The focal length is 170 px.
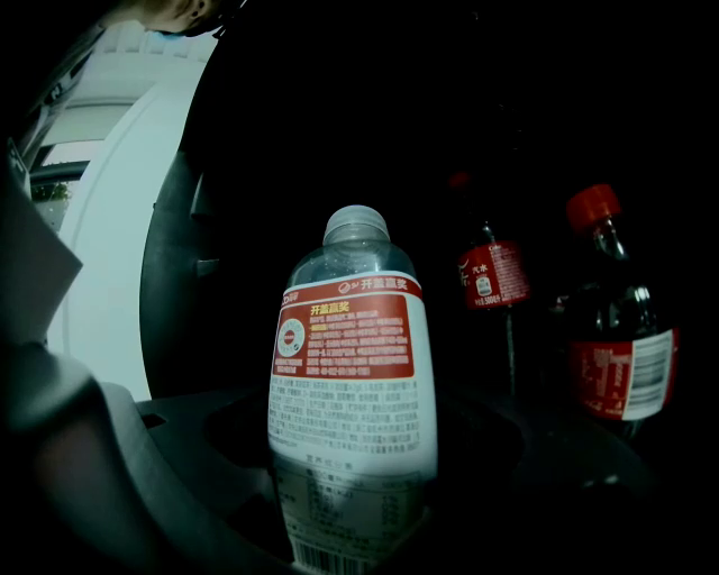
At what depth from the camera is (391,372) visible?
5.6 centimetres

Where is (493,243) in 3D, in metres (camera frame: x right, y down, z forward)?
(0.098, -0.034, 0.103)

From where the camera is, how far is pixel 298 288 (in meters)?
0.082

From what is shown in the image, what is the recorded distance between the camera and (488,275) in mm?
105

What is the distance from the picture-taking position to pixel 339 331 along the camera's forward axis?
66 mm

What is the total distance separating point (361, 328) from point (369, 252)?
0.039 meters

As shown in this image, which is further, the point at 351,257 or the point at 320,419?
the point at 351,257

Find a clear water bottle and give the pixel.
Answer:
[353,370]

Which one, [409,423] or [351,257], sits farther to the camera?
[351,257]

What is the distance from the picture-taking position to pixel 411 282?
0.245 ft

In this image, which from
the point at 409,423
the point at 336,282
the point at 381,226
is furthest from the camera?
the point at 381,226

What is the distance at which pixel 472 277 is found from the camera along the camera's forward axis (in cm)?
11.6

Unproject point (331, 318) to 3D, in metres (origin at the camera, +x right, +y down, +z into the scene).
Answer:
(-0.011, 0.012, 0.069)

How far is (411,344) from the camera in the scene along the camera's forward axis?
0.202ft

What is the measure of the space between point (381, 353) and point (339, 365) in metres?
0.017

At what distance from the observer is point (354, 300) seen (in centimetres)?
6.9
